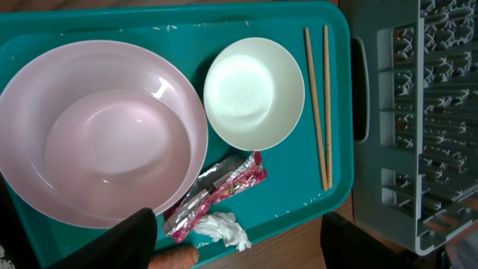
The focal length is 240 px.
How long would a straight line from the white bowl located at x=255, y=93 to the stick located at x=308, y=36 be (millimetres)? around 104 mm
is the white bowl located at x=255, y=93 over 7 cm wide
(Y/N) Y
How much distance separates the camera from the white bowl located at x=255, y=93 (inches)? around 12 in
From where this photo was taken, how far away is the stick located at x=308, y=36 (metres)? around 0.32 m
